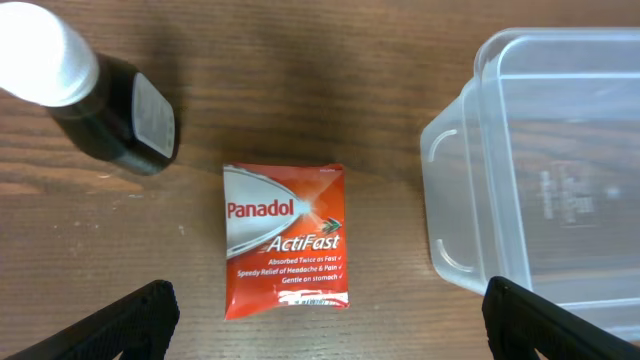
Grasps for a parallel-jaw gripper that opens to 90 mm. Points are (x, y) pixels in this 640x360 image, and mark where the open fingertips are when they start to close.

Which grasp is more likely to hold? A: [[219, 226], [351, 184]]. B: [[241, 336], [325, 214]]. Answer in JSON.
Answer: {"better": "A", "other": "finger_hits_object"}

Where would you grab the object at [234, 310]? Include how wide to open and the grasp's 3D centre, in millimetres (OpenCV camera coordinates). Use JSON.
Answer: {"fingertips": [[215, 239], [355, 231]], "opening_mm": 87, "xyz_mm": [-22, 34, 204]}

